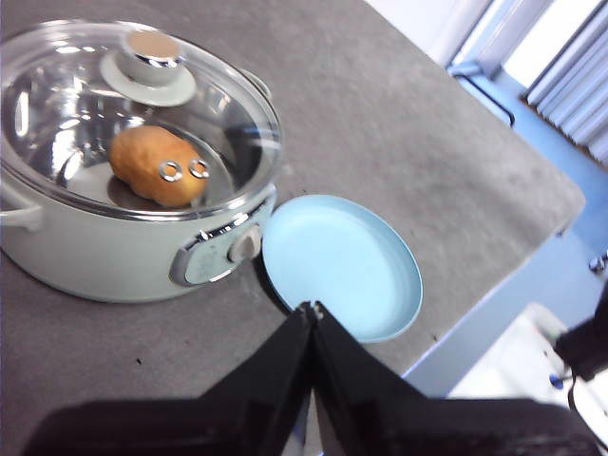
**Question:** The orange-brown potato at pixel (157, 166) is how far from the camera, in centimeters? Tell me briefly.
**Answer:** About 37.3 cm from the camera.

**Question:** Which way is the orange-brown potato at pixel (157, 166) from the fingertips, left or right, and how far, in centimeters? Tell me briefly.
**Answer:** 13.3 cm left or so.

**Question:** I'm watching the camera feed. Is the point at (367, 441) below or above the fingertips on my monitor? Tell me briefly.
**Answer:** In the picture, the point at (367, 441) is below the fingertips.

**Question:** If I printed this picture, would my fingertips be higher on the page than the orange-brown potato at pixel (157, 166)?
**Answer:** No.

